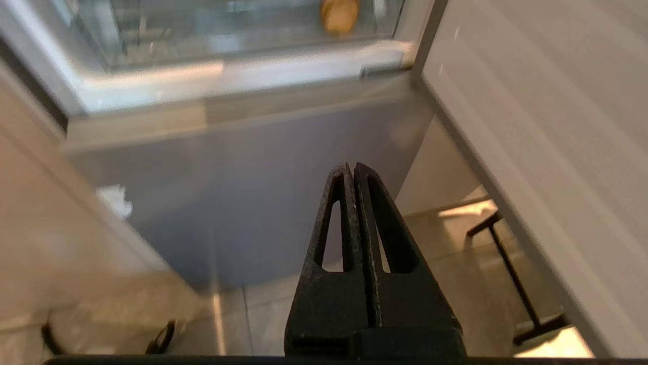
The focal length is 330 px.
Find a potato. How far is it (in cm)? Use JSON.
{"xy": [339, 15], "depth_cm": 51.7}
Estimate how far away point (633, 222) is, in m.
0.278
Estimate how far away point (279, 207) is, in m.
0.747
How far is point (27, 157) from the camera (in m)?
0.563
